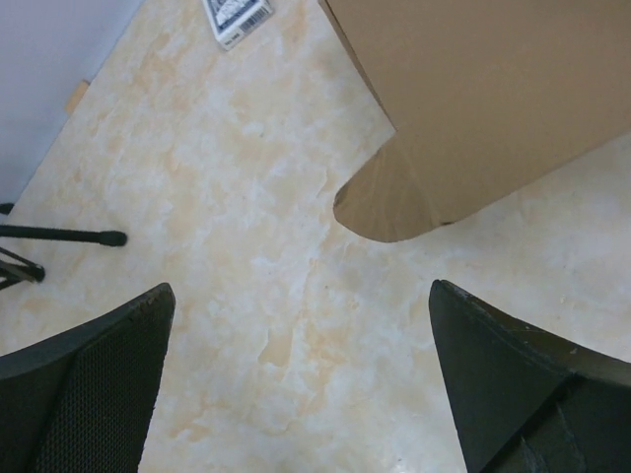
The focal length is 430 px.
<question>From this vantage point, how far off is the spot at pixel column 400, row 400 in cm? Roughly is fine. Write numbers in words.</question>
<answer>Thirty-one centimetres.</answer>
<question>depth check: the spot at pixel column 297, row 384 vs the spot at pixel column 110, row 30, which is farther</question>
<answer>The spot at pixel column 110, row 30.</answer>
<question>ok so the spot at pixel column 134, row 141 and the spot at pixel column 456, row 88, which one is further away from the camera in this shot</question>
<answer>The spot at pixel column 134, row 141.</answer>
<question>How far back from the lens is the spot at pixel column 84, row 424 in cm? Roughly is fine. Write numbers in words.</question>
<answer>Nine centimetres.</answer>
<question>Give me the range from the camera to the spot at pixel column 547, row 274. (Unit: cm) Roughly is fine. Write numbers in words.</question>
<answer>Twenty-eight centimetres.</answer>
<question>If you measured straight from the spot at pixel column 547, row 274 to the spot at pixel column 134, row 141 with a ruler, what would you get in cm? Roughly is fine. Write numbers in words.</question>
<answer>Forty-five centimetres.</answer>
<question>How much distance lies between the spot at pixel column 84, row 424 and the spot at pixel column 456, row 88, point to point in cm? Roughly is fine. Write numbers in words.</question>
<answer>Twenty centimetres.</answer>
